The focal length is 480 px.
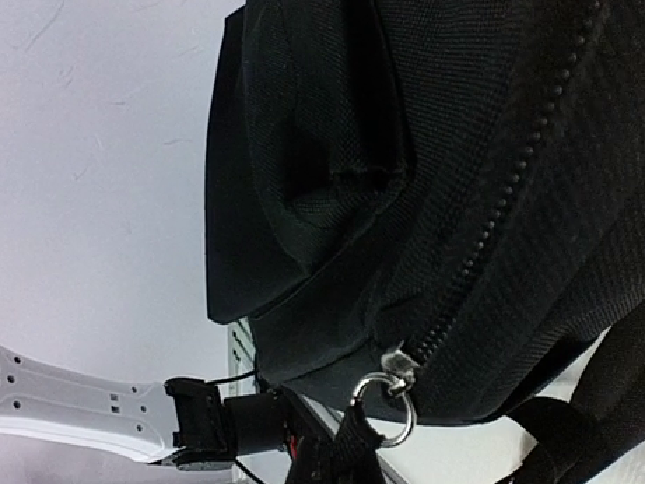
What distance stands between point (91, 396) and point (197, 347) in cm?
29.4

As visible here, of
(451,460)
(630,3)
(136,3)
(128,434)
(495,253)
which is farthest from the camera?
(136,3)

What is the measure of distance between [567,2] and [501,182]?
0.04 metres

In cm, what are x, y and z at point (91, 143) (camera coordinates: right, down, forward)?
(-28.0, -11.5, 52.9)

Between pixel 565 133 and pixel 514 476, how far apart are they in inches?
7.93

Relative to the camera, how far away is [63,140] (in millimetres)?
514

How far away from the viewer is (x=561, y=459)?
0.598ft

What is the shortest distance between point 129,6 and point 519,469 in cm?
60.3

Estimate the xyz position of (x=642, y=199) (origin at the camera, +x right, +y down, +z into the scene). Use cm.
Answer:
(6.5, -0.8, 8.2)

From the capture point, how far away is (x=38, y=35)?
473mm

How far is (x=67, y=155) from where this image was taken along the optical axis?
52.1 cm

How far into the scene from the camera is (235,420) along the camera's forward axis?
1.481 ft

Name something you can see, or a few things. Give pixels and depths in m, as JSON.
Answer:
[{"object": "zipper", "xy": [515, 188], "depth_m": 0.089}]

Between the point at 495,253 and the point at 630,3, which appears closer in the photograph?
the point at 630,3

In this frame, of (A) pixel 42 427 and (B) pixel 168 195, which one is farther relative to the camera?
(B) pixel 168 195

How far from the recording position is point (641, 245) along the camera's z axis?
8.6cm

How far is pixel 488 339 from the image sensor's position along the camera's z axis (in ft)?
0.34

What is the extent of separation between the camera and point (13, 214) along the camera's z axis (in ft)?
1.66
